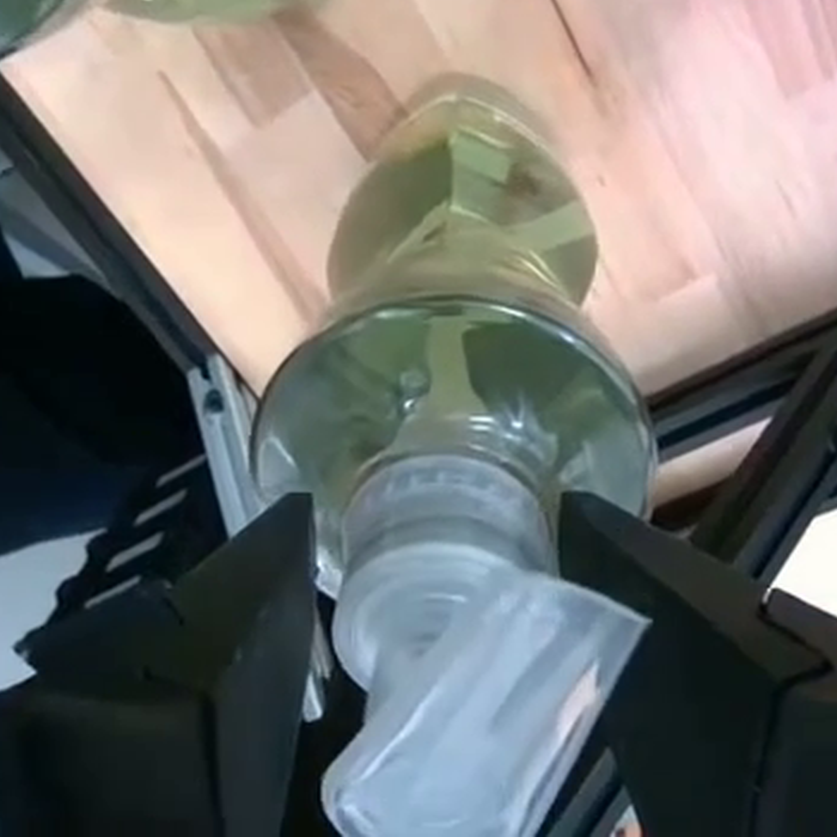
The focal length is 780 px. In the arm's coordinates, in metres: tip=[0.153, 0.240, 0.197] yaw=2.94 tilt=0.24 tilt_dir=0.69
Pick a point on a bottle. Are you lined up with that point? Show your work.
Bottle: at (450, 410)
Spot straight below the gripper: (460, 537)
Error right in the image ≈ -0.004 m
Error up in the image ≈ 0.008 m
Image right, in the arm's axes = (cos(yaw), sin(yaw)) = (cos(2.94), sin(2.94)) = (-0.980, 0.200)
Image up, in the arm's axes = (-sin(yaw), cos(yaw)) = (-0.200, -0.980)
Move = error right × image right + error up × image up = -0.004 × (-0.980, 0.200) + 0.008 × (-0.200, -0.980) = (0.002, -0.009) m
Target = tip + move = (0.153, 0.240) + (0.002, -0.009) = (0.155, 0.231) m
Length of the move = √(0.002² + (-0.009)²) = 0.009 m
Lined up (within 0.02 m)? 0.009 < 0.02, so yes
